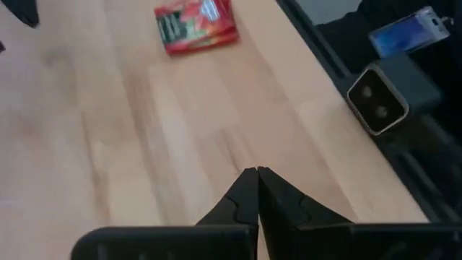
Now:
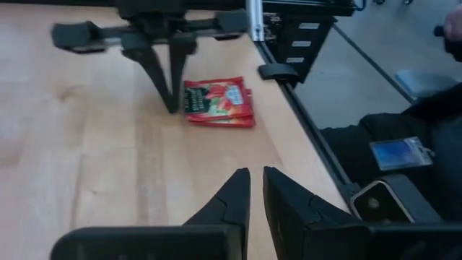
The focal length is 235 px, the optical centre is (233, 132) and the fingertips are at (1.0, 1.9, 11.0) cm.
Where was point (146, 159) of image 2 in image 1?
[138, 103]
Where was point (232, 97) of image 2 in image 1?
[207, 12]
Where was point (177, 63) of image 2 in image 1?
out of view
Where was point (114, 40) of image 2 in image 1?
out of view
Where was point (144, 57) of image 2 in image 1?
out of view
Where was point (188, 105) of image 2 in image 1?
[164, 35]
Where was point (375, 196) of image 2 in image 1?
[368, 83]
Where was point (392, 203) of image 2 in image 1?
[384, 88]
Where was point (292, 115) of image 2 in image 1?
[280, 10]
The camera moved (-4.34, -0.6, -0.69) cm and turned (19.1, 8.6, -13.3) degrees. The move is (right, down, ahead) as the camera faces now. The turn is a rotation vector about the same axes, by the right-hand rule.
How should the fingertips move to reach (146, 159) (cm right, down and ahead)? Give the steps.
Same point in image 1: (138, 103)
Lens distortion: small
With the camera's turn undone = (138, 103) rotated by (-19.1, -8.6, 13.3) degrees = (95, 155)
Shift in x = 95 - 146 = -51 px
Pixels from centre = 95 - 233 = -138 px
Depth = (focal length * move right - pixels from centre * move ahead) / shift = (235 * (-4.34) - (-138) * (-0.69)) / (-51) = (-1019.9 - 95.22) / (-51) = -1115.12 / (-51) = 21.9 cm
Right of the camera = (x - centre x) * depth / focal length = (146 - 233) * 21.9 / 235 = -8.1 cm
Down from the camera = (y - centre y) * depth / focal length = (159 - 132) * 21.9 / 235 = 2.5 cm
From the fingertips = (right, down, depth) - fingertips = (-8.1, 2.5, 21.9) - (1.0, 1.9, 11.0) = (-9.1, 0.6, 10.9) cm
Between the fingers? no
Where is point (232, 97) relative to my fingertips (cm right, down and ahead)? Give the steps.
Same point in image 1: (207, 12)
Lens distortion: small
With the camera's turn undone = (207, 12) rotated by (-19.1, -8.6, 13.3) degrees = (193, 91)
Shift in x = 193 - 232 = -39 px
Pixels from centre = 193 - 233 = -40 px
Depth = (focal length * move right - pixels from centre * move ahead) / shift = (235 * (-4.34) - (-40) * (-0.69)) / (-39) = (-1019.9 - 27.6) / (-39) = -1047.5 / (-39) = 26.9 cm
Right of the camera = (x - centre x) * depth / focal length = (232 - 233) * 26.9 / 235 = -0.1 cm
Down from the camera = (y - centre y) * depth / focal length = (97 - 132) * 26.9 / 235 = -4.0 cm
From the fingertips = (right, down, depth) - fingertips = (-0.1, -4.0, 26.9) - (1.0, 1.9, 11.0) = (-1.1, -5.9, 15.9) cm
Between the fingers? no
